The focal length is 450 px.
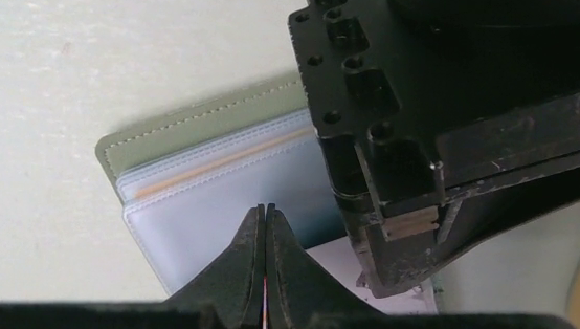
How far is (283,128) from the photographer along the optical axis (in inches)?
5.95

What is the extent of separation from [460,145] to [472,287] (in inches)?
5.61

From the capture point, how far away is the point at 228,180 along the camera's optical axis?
0.15 m

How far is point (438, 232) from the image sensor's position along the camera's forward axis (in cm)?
12.4

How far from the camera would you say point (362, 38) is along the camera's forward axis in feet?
0.32

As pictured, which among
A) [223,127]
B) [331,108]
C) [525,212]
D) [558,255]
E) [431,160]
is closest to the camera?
[431,160]

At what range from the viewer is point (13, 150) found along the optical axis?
0.498 ft

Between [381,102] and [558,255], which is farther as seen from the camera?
[558,255]

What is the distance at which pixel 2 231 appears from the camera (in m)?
0.16

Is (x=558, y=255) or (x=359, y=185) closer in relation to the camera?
(x=359, y=185)

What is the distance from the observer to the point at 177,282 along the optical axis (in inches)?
6.60

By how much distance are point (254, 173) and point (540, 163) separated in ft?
0.30

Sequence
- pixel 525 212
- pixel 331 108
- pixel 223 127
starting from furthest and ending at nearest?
pixel 223 127
pixel 525 212
pixel 331 108

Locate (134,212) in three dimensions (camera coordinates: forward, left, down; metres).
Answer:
(0.151, 0.053, 0.016)

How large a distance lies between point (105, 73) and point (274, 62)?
56 mm

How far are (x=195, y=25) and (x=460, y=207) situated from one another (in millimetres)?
96

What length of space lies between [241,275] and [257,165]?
6.8 centimetres

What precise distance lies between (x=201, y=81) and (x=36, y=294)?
0.358ft

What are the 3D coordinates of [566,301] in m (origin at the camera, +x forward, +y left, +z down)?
(0.200, -0.120, 0.060)

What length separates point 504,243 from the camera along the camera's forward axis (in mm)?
186

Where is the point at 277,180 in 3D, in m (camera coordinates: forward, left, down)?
(0.157, 0.004, 0.006)

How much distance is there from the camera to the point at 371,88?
0.289 ft

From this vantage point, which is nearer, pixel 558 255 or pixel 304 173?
pixel 304 173
